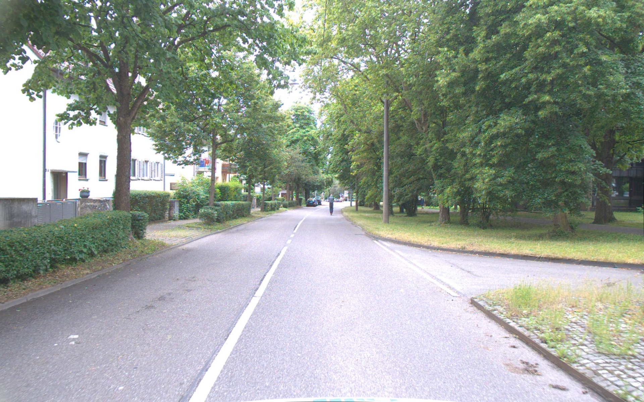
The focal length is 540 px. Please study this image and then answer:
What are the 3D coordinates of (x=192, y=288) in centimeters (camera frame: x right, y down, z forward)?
(-227, 145, 909)

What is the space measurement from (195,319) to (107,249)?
6.63 meters

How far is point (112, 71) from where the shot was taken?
14.1 meters

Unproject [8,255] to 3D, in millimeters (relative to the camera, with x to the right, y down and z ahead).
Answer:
(-4687, 814, 7964)

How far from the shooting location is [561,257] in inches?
551

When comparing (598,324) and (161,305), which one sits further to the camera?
(161,305)

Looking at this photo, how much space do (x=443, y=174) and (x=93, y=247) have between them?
21281 mm

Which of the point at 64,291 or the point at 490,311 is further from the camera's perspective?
the point at 64,291

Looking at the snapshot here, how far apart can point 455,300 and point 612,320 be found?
8.99 ft

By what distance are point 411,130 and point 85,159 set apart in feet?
58.1

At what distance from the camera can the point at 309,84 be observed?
146 feet

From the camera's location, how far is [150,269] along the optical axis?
38.4ft

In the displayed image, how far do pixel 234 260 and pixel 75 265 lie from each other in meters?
3.78

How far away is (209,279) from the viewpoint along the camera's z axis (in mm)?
10216

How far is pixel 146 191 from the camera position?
101ft

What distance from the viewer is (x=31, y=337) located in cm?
597

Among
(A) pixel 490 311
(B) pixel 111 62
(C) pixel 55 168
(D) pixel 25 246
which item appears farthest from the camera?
(C) pixel 55 168

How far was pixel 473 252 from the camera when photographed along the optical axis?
52.9 feet

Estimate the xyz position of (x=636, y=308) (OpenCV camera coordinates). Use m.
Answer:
(3.97, 1.36, 6.96)

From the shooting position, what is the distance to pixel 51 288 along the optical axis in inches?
346

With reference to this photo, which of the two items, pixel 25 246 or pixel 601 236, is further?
pixel 601 236

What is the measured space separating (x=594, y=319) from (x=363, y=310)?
2.90 metres

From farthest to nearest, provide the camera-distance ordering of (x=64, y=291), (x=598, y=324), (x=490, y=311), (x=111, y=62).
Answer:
(x=111, y=62) → (x=64, y=291) → (x=490, y=311) → (x=598, y=324)
